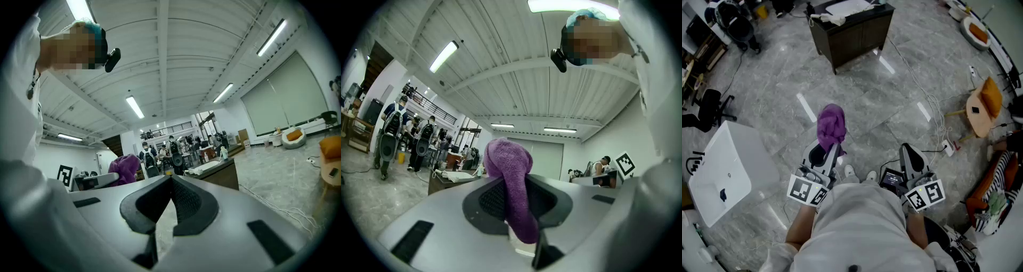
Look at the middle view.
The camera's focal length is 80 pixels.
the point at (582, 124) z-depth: 2.23 m.
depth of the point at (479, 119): 3.93 m.
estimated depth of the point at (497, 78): 1.70 m.
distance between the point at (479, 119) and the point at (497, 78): 2.66 m.
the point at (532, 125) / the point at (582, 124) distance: 2.12 m.
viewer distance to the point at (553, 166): 3.92 m.
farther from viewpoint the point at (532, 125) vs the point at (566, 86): The point at (532, 125).
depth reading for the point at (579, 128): 2.88 m.
